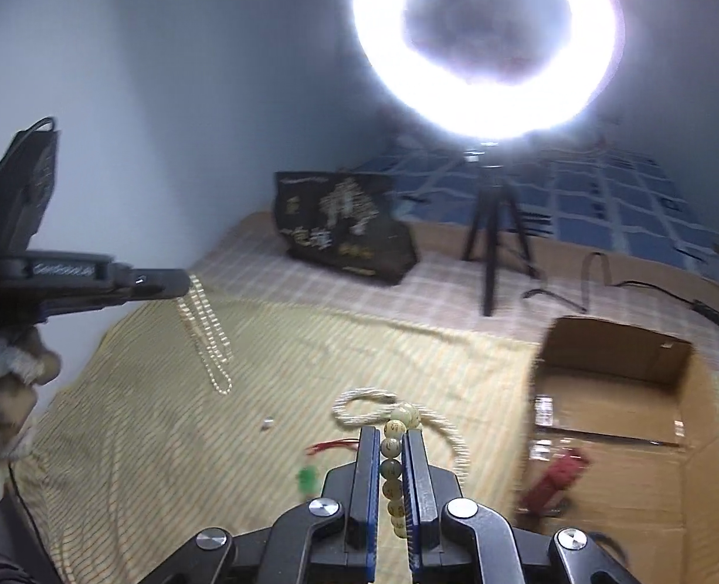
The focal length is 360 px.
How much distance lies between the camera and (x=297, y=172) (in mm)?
534

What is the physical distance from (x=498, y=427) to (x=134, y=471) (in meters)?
0.384

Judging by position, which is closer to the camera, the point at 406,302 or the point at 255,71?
the point at 406,302

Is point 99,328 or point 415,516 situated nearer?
point 415,516

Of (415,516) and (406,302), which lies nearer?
(415,516)

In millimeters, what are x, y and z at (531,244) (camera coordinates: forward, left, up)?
(530, -272, 83)

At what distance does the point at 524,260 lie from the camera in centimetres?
46.5

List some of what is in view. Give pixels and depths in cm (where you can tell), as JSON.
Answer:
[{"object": "rope necklace", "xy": [364, 409]}, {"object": "pale bead bracelet", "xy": [395, 478]}, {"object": "pearl strand", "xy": [206, 340]}, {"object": "red cord", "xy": [331, 445]}, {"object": "open cardboard box", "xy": [614, 404], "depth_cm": 26.6}, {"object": "loose bead", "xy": [266, 423], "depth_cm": 33.7}]

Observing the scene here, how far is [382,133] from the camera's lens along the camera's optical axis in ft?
3.909

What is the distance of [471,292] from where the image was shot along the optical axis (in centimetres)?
45.6

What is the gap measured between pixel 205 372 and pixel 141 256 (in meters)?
0.309

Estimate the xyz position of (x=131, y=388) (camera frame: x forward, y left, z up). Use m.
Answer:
(0.413, 0.318, -0.120)

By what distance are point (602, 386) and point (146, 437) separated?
49.7 centimetres

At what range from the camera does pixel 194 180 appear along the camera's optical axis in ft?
2.095

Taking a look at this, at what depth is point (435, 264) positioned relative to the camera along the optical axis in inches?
20.66

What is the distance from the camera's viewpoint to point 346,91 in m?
0.988

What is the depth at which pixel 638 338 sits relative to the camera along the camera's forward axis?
0.266 m

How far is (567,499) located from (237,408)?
0.331 metres
